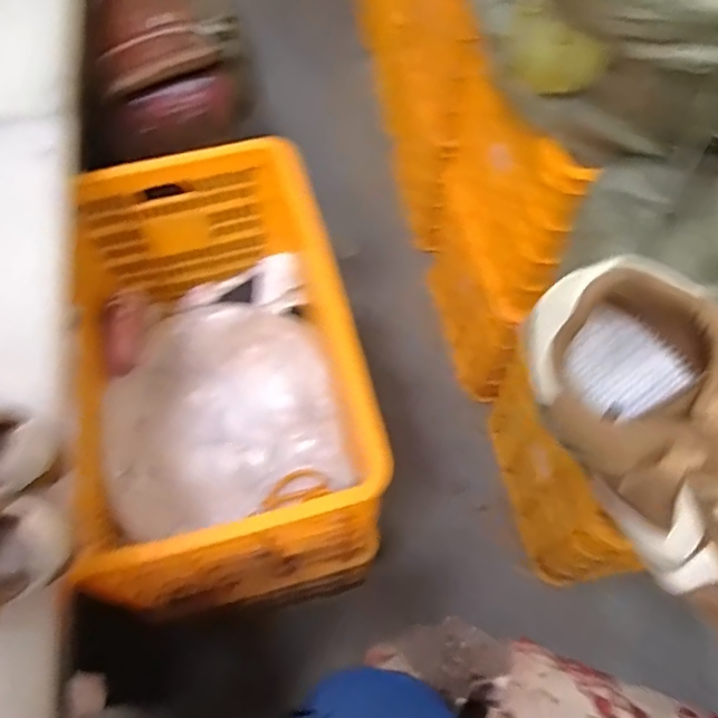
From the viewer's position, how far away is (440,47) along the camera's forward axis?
1561 mm

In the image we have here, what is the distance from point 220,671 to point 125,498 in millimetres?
554

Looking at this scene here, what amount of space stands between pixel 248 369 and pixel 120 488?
0.27 m

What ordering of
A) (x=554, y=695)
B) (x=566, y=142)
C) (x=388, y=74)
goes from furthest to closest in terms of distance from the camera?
(x=388, y=74) > (x=566, y=142) > (x=554, y=695)

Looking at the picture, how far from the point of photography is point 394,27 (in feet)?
5.80

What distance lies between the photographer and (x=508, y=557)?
4.290 feet

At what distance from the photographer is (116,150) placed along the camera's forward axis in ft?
3.79

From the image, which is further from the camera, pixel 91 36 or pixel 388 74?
pixel 388 74

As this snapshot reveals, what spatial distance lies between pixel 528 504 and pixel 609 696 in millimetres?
639

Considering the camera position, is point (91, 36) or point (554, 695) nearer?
point (554, 695)

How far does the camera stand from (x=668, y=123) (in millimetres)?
713

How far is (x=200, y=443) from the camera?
0.98 meters

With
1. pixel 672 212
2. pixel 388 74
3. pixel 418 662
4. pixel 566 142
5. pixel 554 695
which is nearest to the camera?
pixel 554 695

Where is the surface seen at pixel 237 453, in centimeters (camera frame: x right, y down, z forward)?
(-19.6, 15.2, 99.5)

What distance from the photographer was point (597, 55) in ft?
2.36

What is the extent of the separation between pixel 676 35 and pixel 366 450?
55.7 cm

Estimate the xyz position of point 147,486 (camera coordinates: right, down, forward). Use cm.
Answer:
(-32.6, 19.6, 95.1)

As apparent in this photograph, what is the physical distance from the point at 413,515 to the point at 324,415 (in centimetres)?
51.7

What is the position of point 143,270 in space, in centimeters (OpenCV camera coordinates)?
(-40.0, -16.3, 114.6)

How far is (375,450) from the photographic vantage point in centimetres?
75.8

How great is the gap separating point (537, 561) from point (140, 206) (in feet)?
3.32

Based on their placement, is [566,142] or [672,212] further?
[566,142]

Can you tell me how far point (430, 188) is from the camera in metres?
1.72
